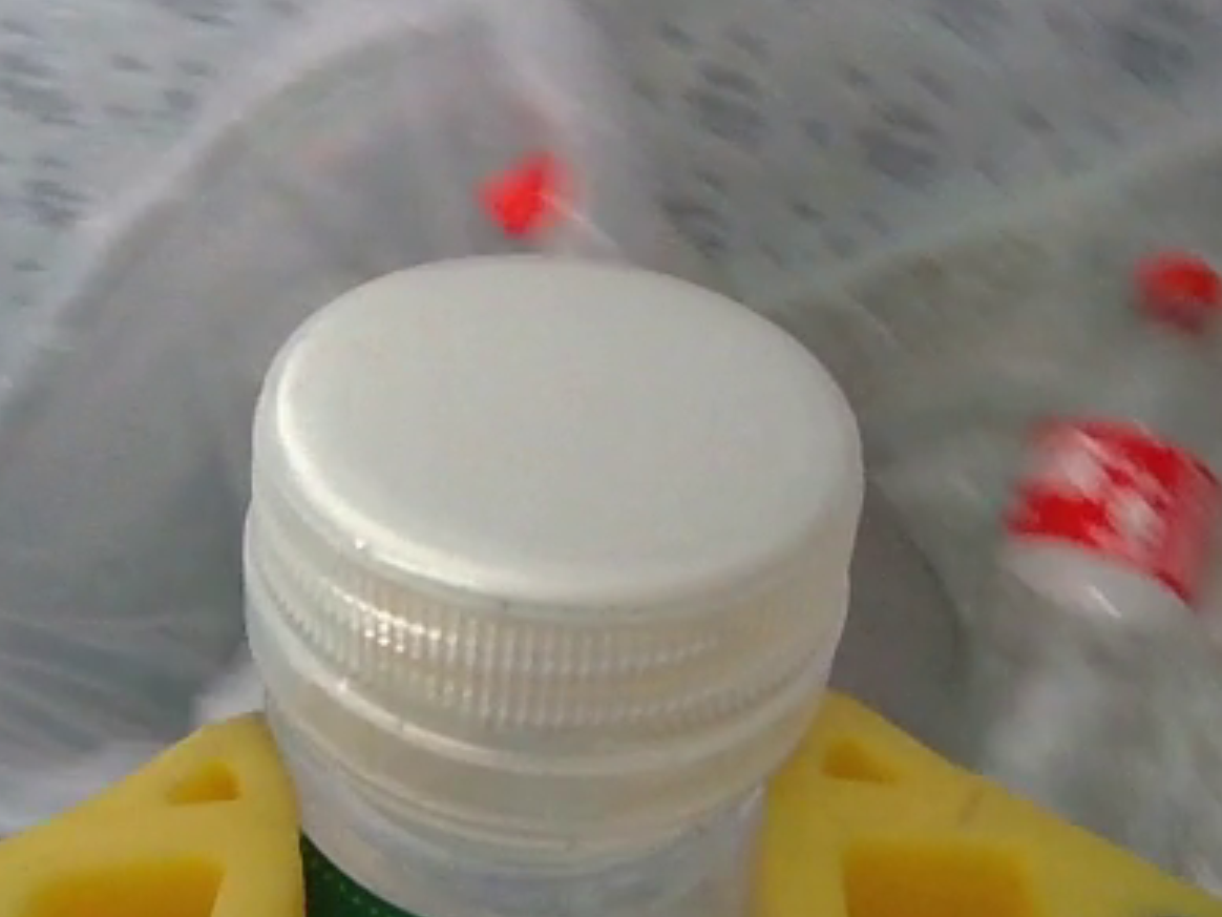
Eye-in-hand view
[request] To crop the red cap at (1179, 288) out of this picture while leaving the white cap at (555, 486) in, which edge, left or right, should the crop come from?
[reply] right
[request] With only leftward moves allowed in the camera's view, which of the red cap at (1179, 288) or the white cap at (555, 486) should be moved to close the gap between them?
[reply] the red cap
[request] To touch the white cap at (555, 486), would the camera have to travel farther than the red cap at (1179, 288) is from it?
[reply] no
[request] Suppose a lens blur is added that grows stronger with distance from the camera. Which of the red cap at (1179, 288) or the white cap at (555, 486) would be less blurred?
[reply] the white cap
